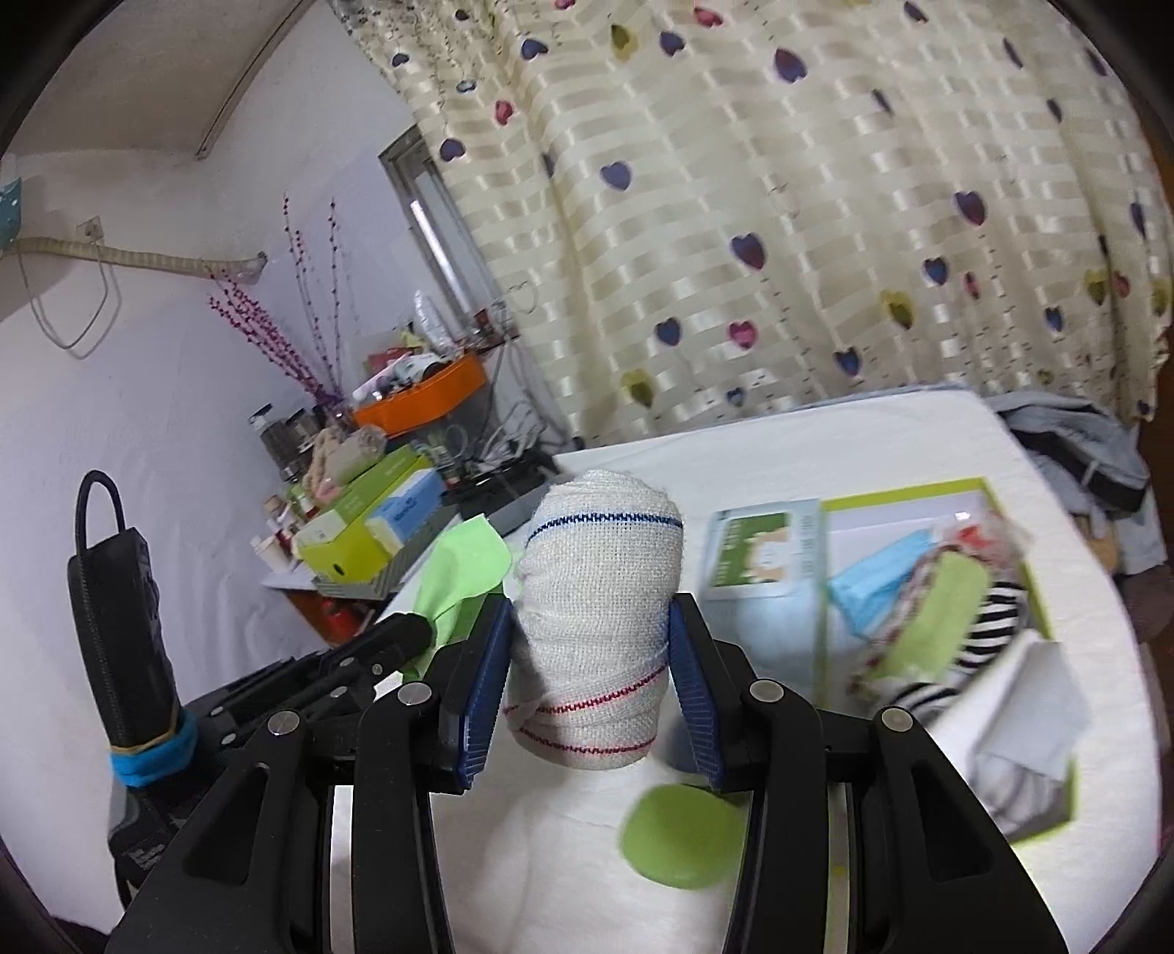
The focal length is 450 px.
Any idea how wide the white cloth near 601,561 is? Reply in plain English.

The width of the white cloth near 601,561 is 0.039 m.

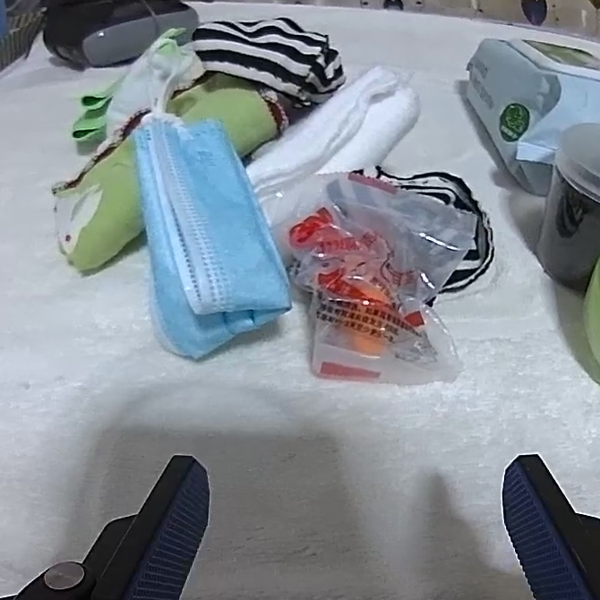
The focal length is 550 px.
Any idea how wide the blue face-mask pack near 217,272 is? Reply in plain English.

The width of the blue face-mask pack near 217,272 is 0.041 m.

